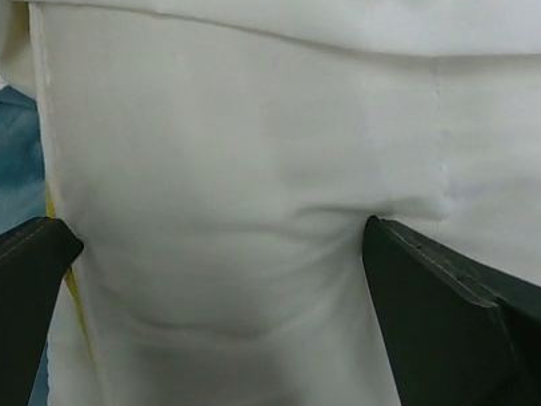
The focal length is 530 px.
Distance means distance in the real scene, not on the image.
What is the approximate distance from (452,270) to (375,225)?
0.125 feet

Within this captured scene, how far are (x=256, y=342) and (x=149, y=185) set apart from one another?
0.049 metres

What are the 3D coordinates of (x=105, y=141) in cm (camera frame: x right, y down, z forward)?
(-4.1, -1.5, 12.7)

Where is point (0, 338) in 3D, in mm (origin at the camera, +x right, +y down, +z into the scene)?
(-55, 28, 105)

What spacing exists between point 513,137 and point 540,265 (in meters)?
0.037

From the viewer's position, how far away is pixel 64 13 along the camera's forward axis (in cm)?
12.3

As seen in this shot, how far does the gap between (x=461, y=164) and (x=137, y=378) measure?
104 millimetres

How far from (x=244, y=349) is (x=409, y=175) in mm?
63

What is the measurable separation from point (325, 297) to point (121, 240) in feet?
0.181

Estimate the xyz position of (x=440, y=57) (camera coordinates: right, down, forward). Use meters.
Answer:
(0.044, -0.037, 0.138)

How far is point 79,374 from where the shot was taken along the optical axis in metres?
0.153

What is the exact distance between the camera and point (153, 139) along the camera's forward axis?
0.124 metres

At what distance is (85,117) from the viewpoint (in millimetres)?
127

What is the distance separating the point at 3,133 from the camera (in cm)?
17.5

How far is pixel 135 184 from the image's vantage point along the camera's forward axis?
127 mm

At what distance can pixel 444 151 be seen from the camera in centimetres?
14.4

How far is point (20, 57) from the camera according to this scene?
0.152 meters

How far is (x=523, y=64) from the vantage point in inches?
5.74
